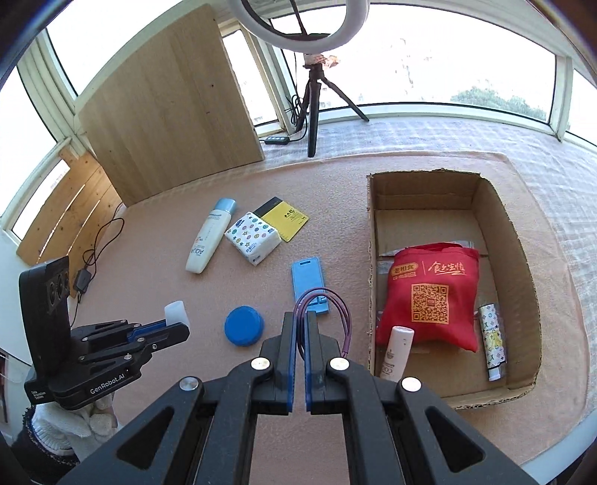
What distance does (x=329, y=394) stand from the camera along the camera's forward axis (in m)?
0.067

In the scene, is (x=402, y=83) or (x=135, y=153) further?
(x=135, y=153)

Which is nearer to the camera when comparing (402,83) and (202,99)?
(202,99)

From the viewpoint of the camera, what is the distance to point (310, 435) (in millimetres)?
182

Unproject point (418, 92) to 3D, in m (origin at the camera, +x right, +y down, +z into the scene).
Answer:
(0.302, -0.424, 0.414)

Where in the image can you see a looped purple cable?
(335, 309)

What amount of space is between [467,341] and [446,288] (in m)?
0.053

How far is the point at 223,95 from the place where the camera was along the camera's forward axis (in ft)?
1.199

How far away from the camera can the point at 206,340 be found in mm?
274

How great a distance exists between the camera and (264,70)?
37.3 cm

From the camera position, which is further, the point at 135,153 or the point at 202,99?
the point at 135,153

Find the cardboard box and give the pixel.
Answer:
(522,261)

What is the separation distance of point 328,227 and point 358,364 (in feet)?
0.835

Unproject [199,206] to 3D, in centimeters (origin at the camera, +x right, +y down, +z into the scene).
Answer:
(-21.3, -11.2, 45.0)

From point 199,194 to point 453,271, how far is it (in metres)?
0.501

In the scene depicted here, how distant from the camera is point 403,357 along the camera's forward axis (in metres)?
0.169

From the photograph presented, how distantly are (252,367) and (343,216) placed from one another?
0.902 ft

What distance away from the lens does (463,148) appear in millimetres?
341

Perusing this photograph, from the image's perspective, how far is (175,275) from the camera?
357mm
